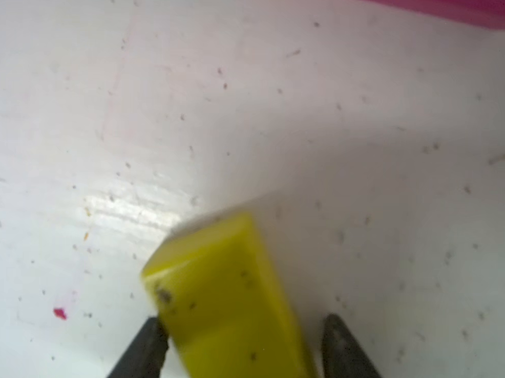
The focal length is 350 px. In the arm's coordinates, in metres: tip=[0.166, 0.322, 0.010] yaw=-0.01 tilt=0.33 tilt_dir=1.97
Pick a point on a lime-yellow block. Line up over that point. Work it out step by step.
Lime-yellow block: at (222, 286)
Going straight down, the gripper lands at: (236, 335)
Gap right in the image ~ -0.001 m
Gap up in the image ~ 0.022 m
Image right, in the arm's axes = (cos(yaw), sin(yaw)) = (cos(-0.01), sin(-0.01)) = (1.000, -0.010)
Image up, in the arm's axes = (-sin(yaw), cos(yaw)) = (0.010, 1.000)
Move = gap right * image right + gap up * image up = -0.001 * (1.000, -0.010) + 0.022 * (0.010, 1.000) = (-0.001, 0.022) m
Target = tip + move = (0.166, 0.322) + (-0.001, 0.022) = (0.165, 0.344) m
Distance to move = sqrt((-0.001)**2 + 0.022**2) = 0.022 m
Lined up already (within 0.02 m)? 0.022 >= 0.02, so no
